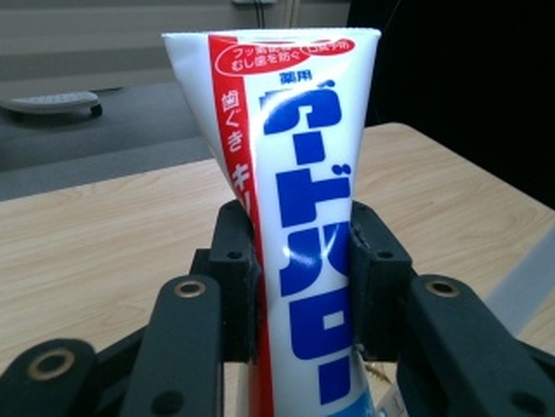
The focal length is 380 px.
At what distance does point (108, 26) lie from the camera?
111.1cm

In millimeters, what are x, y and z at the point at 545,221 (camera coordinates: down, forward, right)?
(15, 463, 316)

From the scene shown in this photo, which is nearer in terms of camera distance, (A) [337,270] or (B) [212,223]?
(A) [337,270]

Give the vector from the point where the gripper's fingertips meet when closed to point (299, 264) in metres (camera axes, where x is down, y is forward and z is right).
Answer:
(0.005, -0.028, 0.003)

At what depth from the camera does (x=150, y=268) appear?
32.2cm

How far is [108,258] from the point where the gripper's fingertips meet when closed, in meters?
0.262

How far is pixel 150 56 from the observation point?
1.232 meters

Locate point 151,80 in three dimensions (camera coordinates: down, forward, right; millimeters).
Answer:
(-443, 1280, -438)

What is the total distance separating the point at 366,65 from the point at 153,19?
1.290 meters

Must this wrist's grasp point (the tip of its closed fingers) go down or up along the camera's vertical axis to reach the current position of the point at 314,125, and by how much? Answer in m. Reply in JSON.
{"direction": "up", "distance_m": 0.026}

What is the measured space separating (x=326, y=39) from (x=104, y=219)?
13.01 inches

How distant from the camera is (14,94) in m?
1.062

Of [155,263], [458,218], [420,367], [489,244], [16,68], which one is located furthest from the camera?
[16,68]

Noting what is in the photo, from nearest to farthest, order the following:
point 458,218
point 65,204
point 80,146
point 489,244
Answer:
point 65,204 → point 489,244 → point 458,218 → point 80,146

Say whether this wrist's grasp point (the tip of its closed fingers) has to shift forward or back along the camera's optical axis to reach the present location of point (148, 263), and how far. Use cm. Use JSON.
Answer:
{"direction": "forward", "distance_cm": 21.3}

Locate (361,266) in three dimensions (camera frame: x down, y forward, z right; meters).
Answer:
(0.013, 0.083, 0.018)

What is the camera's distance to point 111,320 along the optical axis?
0.278 m

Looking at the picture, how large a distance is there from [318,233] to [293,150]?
2.0cm

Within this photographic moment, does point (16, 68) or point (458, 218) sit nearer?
point (458, 218)

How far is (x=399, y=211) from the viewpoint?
442 millimetres

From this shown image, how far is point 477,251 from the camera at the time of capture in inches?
15.87

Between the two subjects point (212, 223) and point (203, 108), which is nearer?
point (203, 108)

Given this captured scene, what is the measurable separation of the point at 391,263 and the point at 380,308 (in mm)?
10

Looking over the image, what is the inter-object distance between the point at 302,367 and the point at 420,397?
25mm

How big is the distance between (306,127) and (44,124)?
5.886 feet

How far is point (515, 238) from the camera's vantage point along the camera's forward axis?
1.409 feet

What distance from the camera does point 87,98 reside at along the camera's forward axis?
5.151 ft
